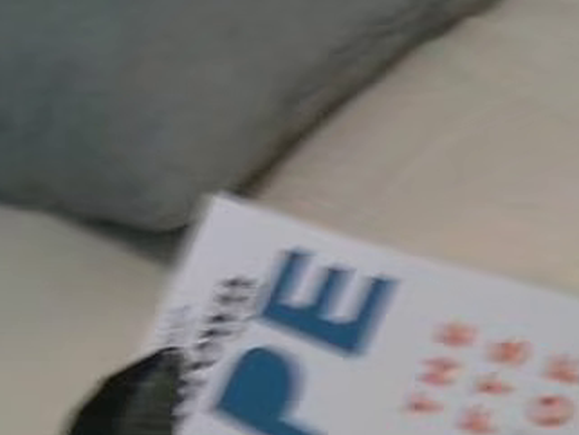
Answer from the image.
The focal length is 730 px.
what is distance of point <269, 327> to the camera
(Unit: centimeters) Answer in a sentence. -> Point <269, 327> is at a depth of 21.1 centimeters.
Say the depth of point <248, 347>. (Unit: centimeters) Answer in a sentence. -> The camera's distance to point <248, 347> comes out to 21.1 centimeters.
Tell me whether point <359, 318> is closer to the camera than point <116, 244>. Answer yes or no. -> Yes.
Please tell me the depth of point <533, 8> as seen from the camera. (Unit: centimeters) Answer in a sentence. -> The picture puts point <533, 8> at a depth of 57.0 centimeters.
